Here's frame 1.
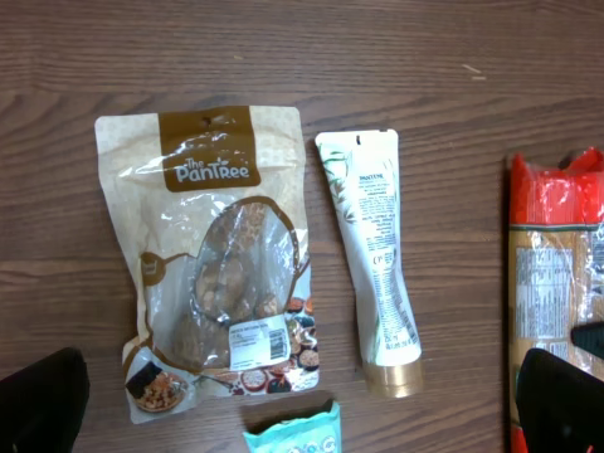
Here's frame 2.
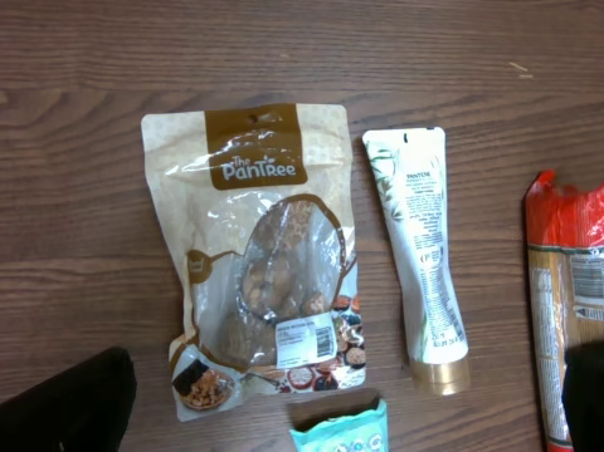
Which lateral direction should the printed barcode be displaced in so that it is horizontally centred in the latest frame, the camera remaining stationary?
left
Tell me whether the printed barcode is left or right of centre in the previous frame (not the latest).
right
